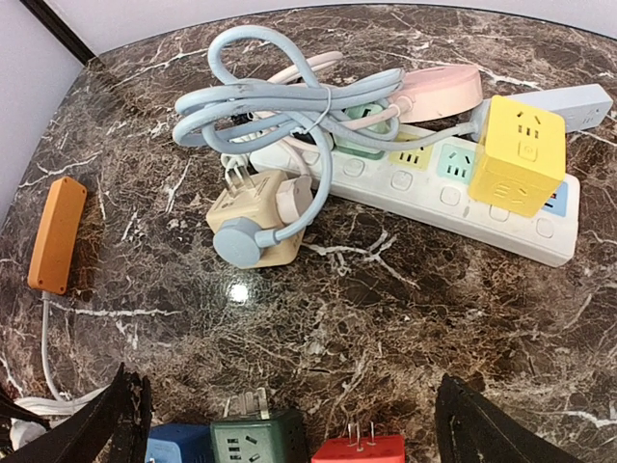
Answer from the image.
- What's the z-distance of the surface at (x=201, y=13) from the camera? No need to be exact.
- 51 cm
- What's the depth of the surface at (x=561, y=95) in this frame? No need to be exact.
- 22 cm
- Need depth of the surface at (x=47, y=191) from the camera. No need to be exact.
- 46 cm
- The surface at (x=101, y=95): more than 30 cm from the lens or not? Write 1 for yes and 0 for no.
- 1
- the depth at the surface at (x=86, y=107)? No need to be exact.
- 52 cm
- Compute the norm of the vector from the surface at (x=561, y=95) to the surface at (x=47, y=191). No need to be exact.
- 73 cm
